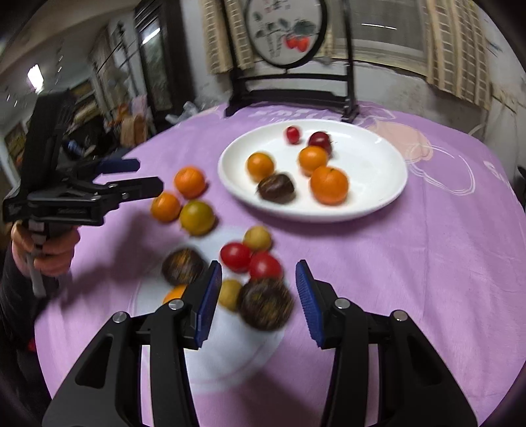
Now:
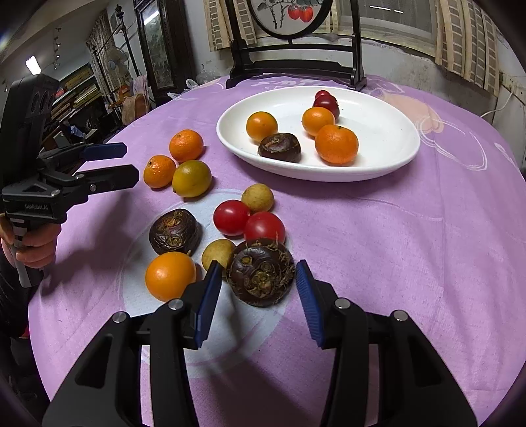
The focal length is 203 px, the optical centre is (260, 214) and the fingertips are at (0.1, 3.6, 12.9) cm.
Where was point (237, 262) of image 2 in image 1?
[247, 299]
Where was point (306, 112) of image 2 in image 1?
[301, 152]
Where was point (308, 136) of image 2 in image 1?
[303, 174]
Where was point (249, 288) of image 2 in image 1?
[259, 318]
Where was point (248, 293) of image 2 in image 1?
[257, 322]
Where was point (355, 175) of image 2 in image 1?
[345, 215]
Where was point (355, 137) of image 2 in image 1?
[346, 178]
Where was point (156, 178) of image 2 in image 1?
[163, 213]
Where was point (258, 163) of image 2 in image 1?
[257, 206]
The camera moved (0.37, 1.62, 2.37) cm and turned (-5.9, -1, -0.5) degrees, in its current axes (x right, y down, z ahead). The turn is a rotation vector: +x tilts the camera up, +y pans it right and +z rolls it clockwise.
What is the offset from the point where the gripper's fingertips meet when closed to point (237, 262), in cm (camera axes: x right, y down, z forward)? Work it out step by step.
Match in image 1: (247, 299)
Lens distortion: too large to triangulate
Depth by eye: about 11.4 cm
Right of the camera = (x - centre x) * depth / focal length = (237 - 260) * 11.4 / 203 = -1.3 cm
Down from the camera = (y - centre y) * depth / focal length = (262 - 214) * 11.4 / 203 = 2.7 cm
Offset = (right, down, depth) - fingertips = (-1.3, 2.7, 11.4) - (0.1, 3.6, 12.9) = (-1.4, -0.9, -1.5) cm
Is that point where the fingertips would close? maybe
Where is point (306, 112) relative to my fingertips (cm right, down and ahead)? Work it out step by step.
Match in image 1: (301, 152)
Lens distortion: too large to triangulate
Depth by eye: about 21.3 cm
Right of the camera: about 5.4 cm
Down from the camera: about -12.1 cm
Offset = (right, down, depth) - fingertips = (5.4, -12.1, 21.3) - (0.1, 3.6, 12.9) = (5.3, -15.7, 8.4) cm
Is that point where the fingertips would close? no
